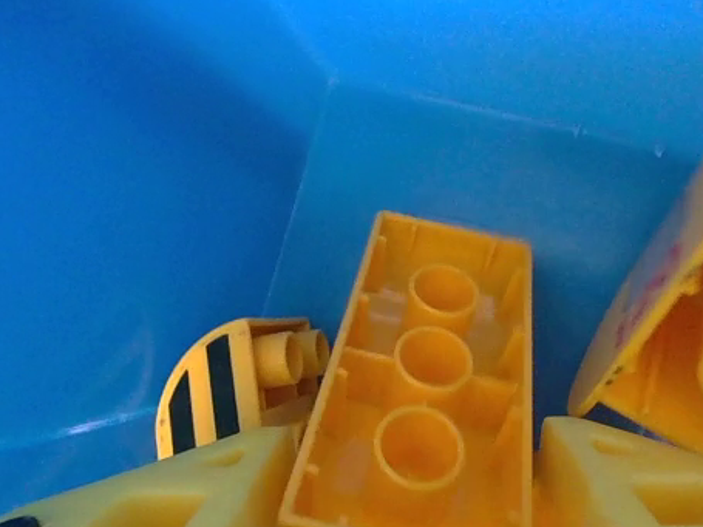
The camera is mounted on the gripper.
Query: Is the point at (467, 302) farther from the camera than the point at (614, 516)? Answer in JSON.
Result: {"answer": true}
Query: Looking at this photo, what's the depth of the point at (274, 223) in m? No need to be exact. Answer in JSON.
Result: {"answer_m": 0.14}
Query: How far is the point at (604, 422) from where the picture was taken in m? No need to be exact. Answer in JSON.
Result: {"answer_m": 0.12}
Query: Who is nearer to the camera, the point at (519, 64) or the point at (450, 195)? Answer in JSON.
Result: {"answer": "point at (519, 64)"}
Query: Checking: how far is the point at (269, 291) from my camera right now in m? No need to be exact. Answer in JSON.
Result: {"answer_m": 0.14}
